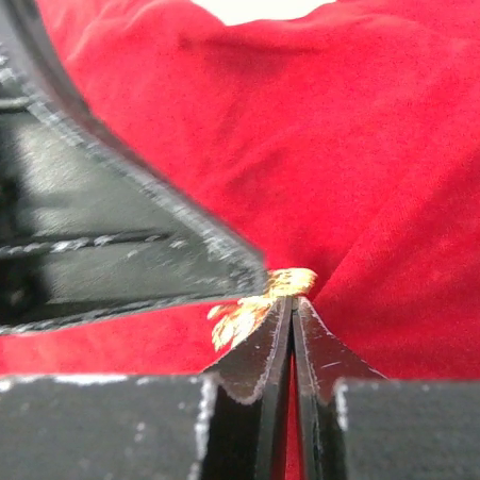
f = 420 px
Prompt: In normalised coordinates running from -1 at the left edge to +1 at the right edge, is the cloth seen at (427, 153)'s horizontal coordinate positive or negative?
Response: positive

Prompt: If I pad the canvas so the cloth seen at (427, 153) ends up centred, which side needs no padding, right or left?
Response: left

